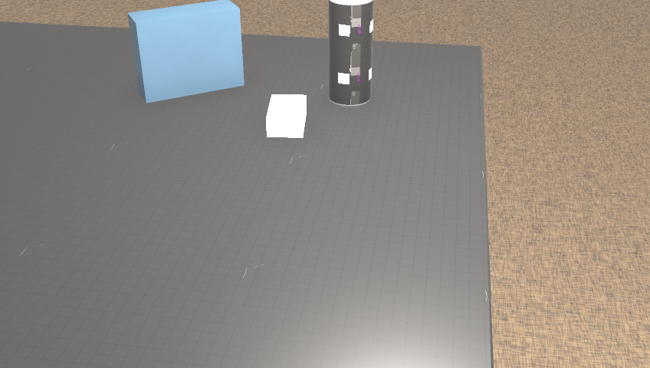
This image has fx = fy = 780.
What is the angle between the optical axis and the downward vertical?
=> roughly 60 deg
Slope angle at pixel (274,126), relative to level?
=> roughly 90 deg
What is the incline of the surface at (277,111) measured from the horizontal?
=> roughly 0 deg
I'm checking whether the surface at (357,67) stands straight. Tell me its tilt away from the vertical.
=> roughly 0 deg
